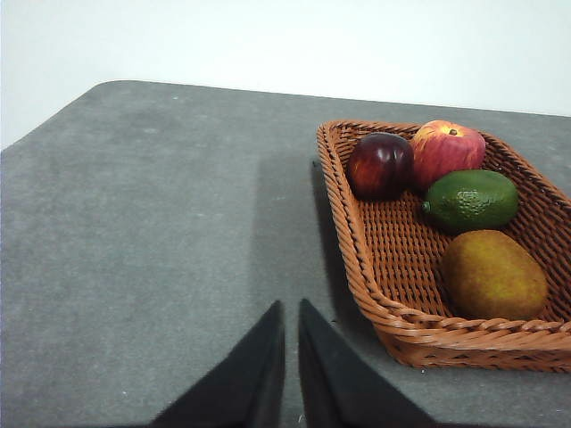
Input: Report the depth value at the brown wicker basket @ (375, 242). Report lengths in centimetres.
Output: ~33.6 cm
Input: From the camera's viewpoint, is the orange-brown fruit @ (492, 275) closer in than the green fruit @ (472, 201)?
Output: Yes
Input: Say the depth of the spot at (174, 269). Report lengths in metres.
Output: ~0.301 m
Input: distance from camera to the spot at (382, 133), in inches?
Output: ~15.3 in
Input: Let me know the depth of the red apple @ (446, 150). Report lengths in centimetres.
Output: ~37.0 cm
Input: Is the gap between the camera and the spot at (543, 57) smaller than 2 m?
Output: Yes
